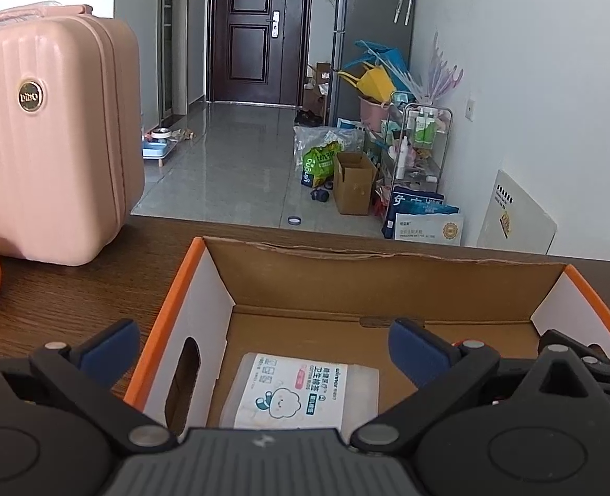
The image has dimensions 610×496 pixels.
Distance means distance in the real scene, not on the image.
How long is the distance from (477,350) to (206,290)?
208 millimetres

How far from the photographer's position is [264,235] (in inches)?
16.38

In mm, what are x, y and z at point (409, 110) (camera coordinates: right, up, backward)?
(500, 629, -1704)

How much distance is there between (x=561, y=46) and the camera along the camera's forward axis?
851 mm

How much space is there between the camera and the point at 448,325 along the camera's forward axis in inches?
12.86

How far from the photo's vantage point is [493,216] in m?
1.291

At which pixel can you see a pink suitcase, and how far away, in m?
(17, 133), 0.247 m

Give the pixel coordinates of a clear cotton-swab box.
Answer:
(302, 393)

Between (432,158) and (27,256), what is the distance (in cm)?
181.2

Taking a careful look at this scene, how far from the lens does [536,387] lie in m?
0.074

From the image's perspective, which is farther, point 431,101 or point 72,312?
point 431,101

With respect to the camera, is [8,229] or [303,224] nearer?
[8,229]

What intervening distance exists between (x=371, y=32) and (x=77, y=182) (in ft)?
8.836

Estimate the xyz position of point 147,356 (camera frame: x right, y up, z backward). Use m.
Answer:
(-0.077, -0.055, -0.179)

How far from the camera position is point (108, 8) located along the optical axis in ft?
6.222

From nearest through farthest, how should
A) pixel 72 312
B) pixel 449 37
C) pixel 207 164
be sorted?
pixel 72 312, pixel 449 37, pixel 207 164

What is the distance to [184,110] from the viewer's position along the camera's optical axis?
3.607 m

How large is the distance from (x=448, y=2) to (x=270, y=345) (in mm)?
2149

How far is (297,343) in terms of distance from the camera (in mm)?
297
